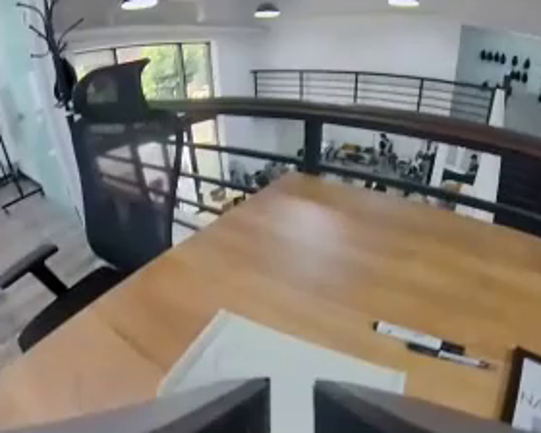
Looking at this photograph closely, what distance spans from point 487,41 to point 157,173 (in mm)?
7204

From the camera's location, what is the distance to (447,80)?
500.0cm

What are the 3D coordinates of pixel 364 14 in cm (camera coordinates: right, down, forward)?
(184.4, -423.4, 524.9)

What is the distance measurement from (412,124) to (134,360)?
35.87 inches

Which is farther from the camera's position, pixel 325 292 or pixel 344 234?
pixel 344 234

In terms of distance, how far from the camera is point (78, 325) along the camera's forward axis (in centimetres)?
45.9

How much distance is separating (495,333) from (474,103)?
6624 millimetres

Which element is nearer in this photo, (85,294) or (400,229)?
(400,229)

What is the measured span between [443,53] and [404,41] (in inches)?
31.91

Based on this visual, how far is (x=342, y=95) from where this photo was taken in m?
6.102

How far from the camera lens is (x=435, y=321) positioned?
1.383 ft

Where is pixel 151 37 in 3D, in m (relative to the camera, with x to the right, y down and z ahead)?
(-2.259, -3.355, 4.928)

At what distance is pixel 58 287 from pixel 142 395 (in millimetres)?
893

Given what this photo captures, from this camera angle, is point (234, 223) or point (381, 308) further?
point (234, 223)

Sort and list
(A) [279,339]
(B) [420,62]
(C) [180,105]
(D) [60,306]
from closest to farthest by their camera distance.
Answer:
(A) [279,339]
(D) [60,306]
(C) [180,105]
(B) [420,62]

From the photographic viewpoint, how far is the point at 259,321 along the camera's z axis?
458 millimetres

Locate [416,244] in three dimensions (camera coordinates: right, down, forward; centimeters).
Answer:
(33.1, 6.1, 61.1)

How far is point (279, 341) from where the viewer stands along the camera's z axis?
1.103ft

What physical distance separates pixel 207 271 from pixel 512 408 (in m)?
0.566

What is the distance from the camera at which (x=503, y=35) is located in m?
4.524

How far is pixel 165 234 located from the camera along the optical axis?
882mm

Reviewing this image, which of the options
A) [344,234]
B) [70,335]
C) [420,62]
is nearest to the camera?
[70,335]

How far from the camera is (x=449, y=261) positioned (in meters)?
0.549
